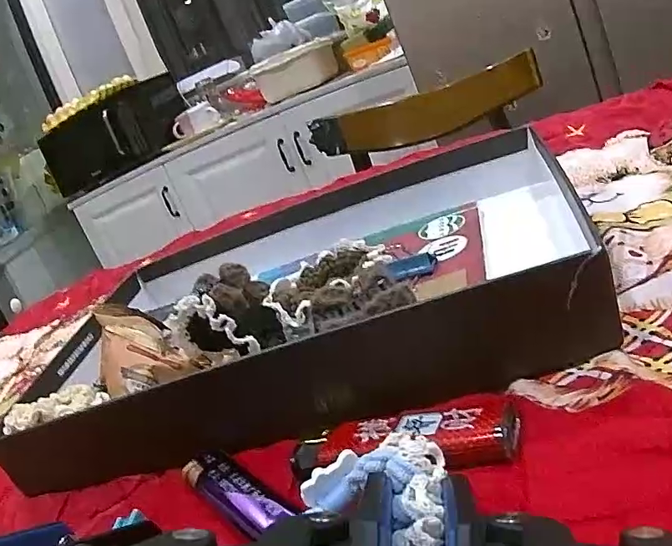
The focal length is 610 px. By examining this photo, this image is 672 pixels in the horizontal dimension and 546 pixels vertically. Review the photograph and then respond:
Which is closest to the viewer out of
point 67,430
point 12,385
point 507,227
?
point 67,430

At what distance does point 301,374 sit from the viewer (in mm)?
231

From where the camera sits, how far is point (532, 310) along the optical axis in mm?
206

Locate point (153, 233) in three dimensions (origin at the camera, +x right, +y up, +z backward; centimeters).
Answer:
(-63.6, 14.5, -210.5)

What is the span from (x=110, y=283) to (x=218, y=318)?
1.458 feet

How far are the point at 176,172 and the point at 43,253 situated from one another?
687mm

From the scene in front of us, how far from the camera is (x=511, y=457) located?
0.183 meters

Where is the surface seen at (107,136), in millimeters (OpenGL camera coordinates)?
(-778, 469, -1981)

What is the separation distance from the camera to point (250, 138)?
188.5 centimetres

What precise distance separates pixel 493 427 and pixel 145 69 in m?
2.384

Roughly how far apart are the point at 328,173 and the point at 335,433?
1690mm

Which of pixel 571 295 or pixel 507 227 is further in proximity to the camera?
pixel 507 227

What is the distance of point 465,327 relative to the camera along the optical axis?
212mm

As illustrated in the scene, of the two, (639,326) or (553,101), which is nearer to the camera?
(639,326)

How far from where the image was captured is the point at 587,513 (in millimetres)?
150

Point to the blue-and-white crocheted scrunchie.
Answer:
(398, 502)

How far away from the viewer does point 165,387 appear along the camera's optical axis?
24.4 cm

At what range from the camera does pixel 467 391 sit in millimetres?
223
